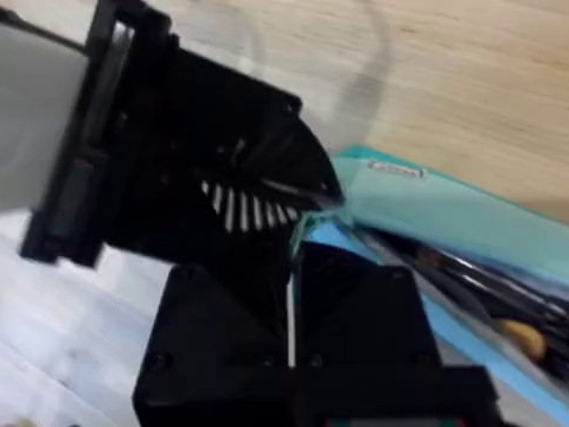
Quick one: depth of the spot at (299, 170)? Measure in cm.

19.7

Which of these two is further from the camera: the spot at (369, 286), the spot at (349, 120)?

spot at (349, 120)

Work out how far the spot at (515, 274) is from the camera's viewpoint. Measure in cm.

25.2

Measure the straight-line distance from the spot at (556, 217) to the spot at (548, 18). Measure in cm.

13.3

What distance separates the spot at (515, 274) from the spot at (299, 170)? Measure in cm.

14.9

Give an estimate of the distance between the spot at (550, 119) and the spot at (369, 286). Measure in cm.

20.4

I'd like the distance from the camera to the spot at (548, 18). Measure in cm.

28.5

